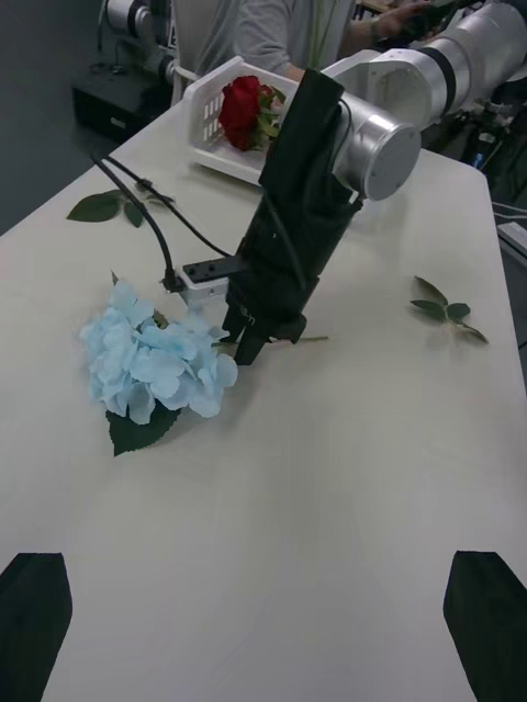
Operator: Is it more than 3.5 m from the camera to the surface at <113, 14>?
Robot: no
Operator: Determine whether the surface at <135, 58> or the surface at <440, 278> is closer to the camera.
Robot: the surface at <440, 278>
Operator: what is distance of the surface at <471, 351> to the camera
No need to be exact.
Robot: 0.61 m
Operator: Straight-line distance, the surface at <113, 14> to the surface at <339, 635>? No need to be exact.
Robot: 2.36 m
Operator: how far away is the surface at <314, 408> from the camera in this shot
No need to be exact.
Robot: 0.49 m
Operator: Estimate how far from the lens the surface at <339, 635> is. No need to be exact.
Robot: 0.35 m
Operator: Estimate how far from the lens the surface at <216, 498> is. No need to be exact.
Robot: 0.40 m
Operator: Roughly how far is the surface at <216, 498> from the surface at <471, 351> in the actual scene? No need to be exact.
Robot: 0.42 m
